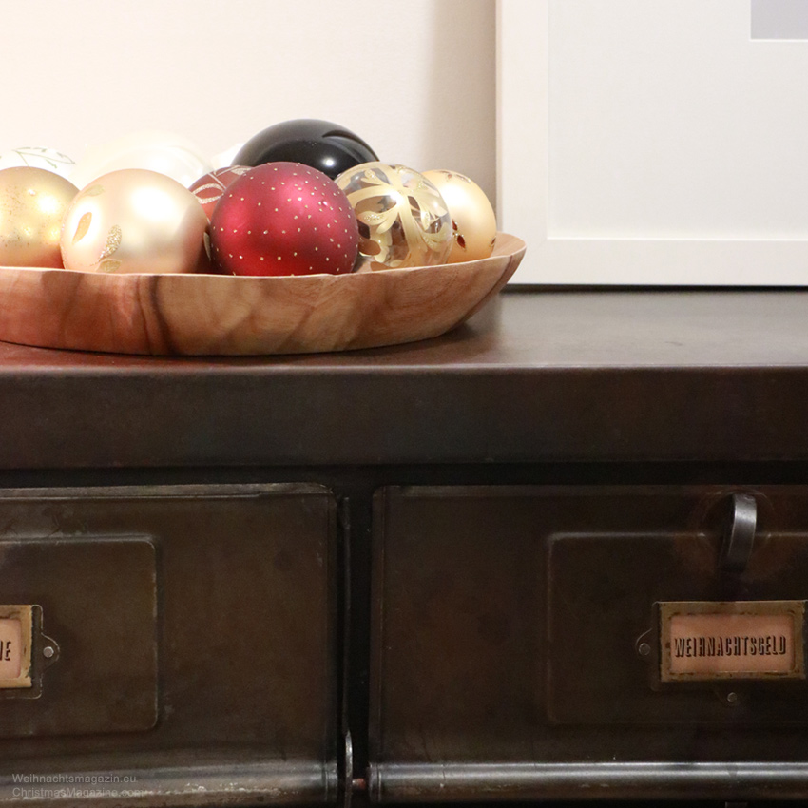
the metal drawer handle depth from viewpoint (cm)	67
the metal drawer handle major axis length (cm)	4
the red bauble with white dots at (284, 223) est. width (cm)	8
the black glossy bauble at (307, 146) depth value (cm)	83
sensor-to-brass label holder at (731, 641) distance (cm)	69
max dimension of the champagne colored bauble at (134, 225) (cm)	8
range to the red bauble with white dots at (284, 223) (cm)	68
